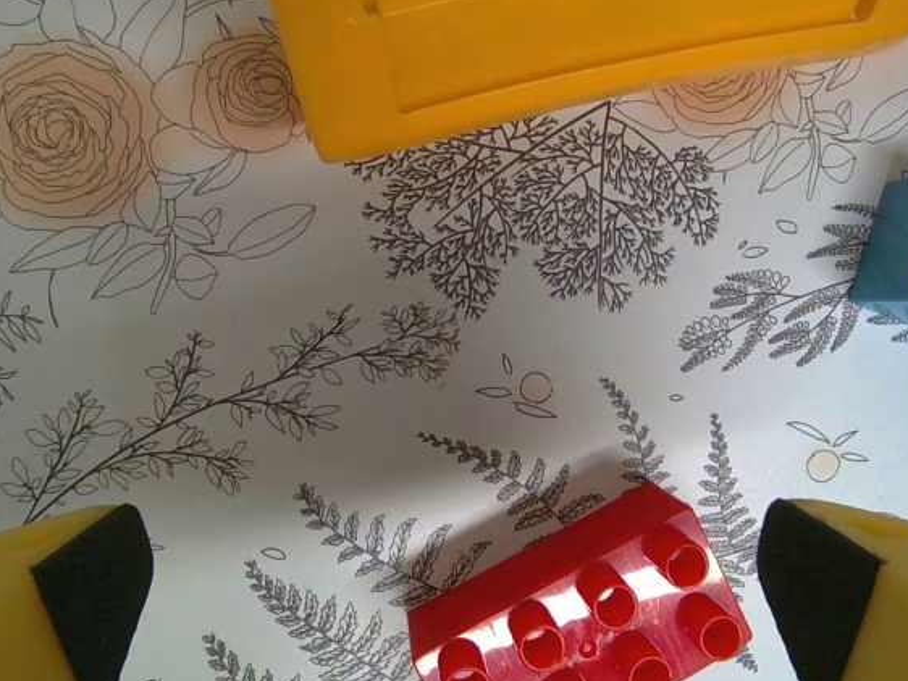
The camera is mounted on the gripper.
If the picture were mirrored horizontally, on which side of the blue studded plastic brick at 903,281 would the red lego at 619,601 show up, right or left?
right

Pick the item nearer the photo's left edge: the blue studded plastic brick at 903,281 or the red lego at 619,601?
the red lego

Viewed upside down, would the blue studded plastic brick at 903,281 look lower in the photo than the red lego at 619,601?
yes

If fog creeps into the image from the top edge, which of the red lego at 619,601 or the blue studded plastic brick at 903,281 is swallowed first?
the blue studded plastic brick

